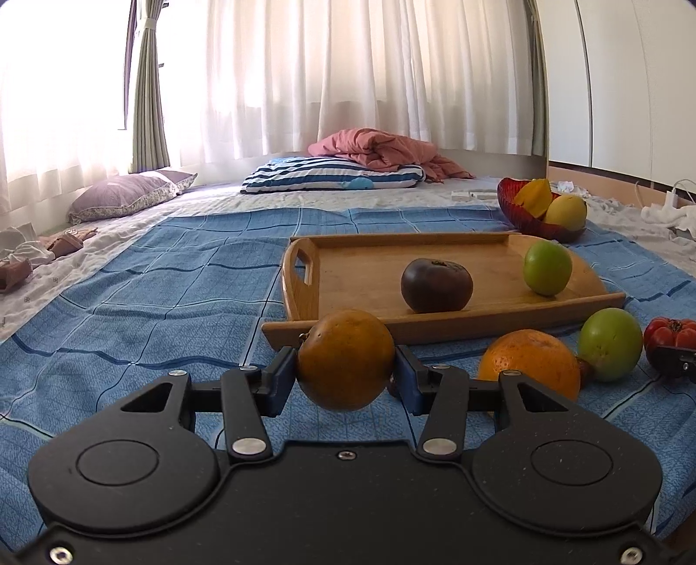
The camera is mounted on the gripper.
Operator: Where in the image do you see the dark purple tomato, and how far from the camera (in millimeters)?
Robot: (436,285), 270 millimetres
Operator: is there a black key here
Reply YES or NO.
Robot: NO
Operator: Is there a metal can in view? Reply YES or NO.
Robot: NO
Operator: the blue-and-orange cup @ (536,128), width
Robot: I can't spot any blue-and-orange cup.
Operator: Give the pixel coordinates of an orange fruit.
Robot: (346,359)
